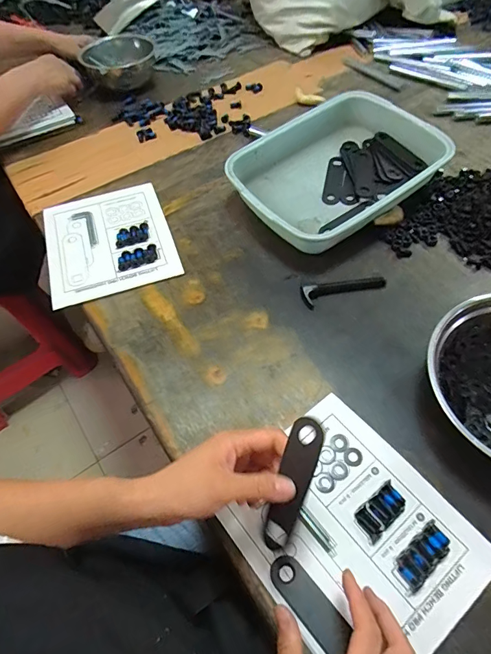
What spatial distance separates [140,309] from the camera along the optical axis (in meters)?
0.574

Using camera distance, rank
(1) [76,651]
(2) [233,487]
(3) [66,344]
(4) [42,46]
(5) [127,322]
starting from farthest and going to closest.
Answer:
(3) [66,344] > (4) [42,46] > (5) [127,322] > (2) [233,487] > (1) [76,651]

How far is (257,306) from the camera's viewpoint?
0.573 m

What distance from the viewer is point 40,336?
1.150 meters

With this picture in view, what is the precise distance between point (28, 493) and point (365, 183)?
636 mm

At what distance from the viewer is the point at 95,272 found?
2.013 ft

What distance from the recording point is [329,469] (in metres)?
0.439

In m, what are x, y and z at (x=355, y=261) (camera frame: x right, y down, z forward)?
(0.165, -0.099, 0.613)

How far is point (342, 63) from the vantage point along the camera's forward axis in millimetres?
931

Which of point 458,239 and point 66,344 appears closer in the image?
point 458,239

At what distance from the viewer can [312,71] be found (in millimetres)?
924

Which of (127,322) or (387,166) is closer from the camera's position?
(127,322)

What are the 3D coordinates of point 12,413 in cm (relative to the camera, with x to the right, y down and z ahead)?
(-74.0, 27.5, 129.8)

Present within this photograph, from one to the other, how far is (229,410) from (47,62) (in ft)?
2.823

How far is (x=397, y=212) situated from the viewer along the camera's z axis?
2.143ft

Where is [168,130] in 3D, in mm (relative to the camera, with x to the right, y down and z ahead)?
(-158, -403, 836)

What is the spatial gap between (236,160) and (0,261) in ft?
1.780

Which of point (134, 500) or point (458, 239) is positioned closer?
point (134, 500)

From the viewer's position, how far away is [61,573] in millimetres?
278

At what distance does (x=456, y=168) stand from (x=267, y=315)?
46.3cm

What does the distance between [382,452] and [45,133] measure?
2.908ft

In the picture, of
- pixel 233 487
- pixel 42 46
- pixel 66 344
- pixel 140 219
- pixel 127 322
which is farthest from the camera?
pixel 66 344

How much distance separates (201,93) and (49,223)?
464 millimetres
